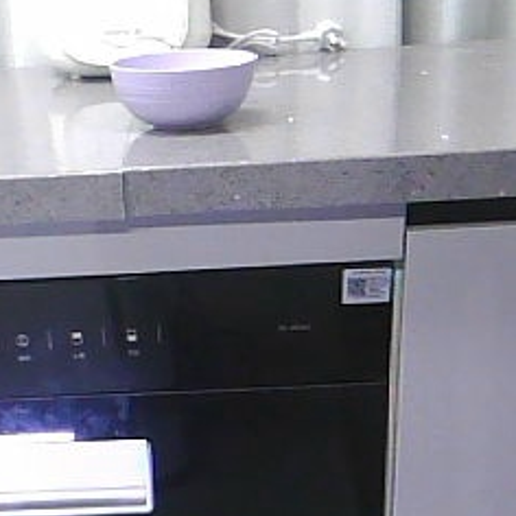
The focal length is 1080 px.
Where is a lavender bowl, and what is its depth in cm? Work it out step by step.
Pixel: (169, 88)
Edges: (114, 88), (248, 88)
Size in pixels = 248 - 114 = 134 px
Actual size ≈ 11.7 cm
Distance from the camera = focal length * actual size / size in pixels = 1080 * 11.7 / 134 = 94.3 cm
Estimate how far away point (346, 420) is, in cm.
95.4
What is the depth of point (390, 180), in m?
0.849
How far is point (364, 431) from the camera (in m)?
0.957
